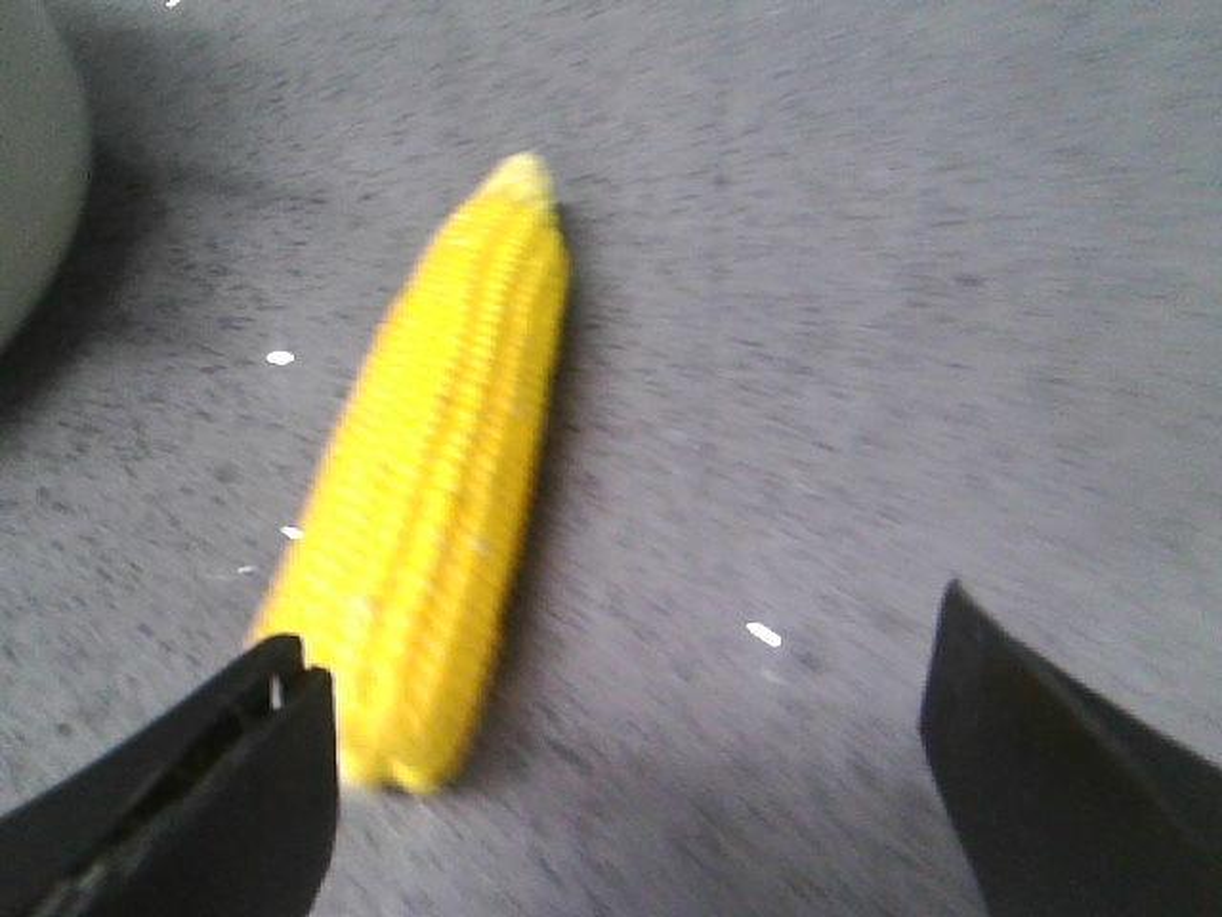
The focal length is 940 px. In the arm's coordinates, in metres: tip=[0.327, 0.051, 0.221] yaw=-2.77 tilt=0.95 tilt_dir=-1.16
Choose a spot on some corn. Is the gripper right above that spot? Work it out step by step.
Corn: at (442, 497)
Where the gripper would land: (658, 861)
Gap right in the picture ≈ -0.044 m
Gap up in the picture ≈ 0.066 m
Picture right, in the arm's axes = (cos(yaw), sin(yaw)) = (cos(-2.77), sin(-2.77)) = (-0.932, -0.363)
Picture up, in the arm's axes = (-sin(yaw), cos(yaw)) = (0.363, -0.932)
Move = gap right × picture right + gap up × picture up = -0.044 × (-0.932, -0.363) + 0.066 × (0.363, -0.932) = (0.065, -0.046) m
New position = tip + move = (0.327, 0.051) + (0.065, -0.046) = (0.392, 0.005) m
Length of the move = √(0.065² + (-0.046)²) = 0.080 m
Lined up (within 0.02 m)? 0.080 ≥ 0.02, so no
